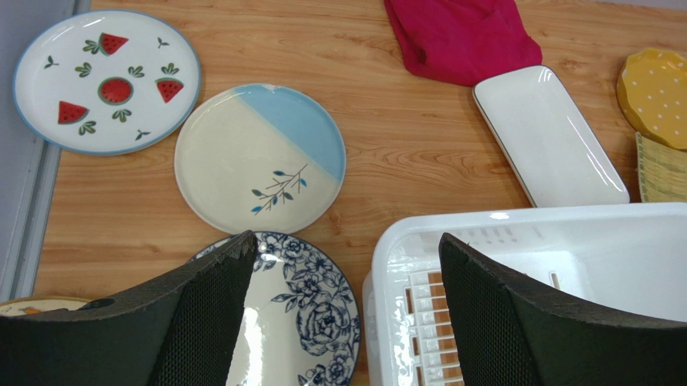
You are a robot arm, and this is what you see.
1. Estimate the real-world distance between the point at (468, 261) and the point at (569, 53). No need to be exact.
approx. 65 cm
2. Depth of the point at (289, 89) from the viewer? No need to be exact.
approx. 46 cm
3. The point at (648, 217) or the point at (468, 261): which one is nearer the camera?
the point at (468, 261)
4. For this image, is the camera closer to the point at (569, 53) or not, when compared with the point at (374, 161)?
no
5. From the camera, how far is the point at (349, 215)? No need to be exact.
approx. 44 cm
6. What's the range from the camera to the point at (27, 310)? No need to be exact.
approx. 34 cm
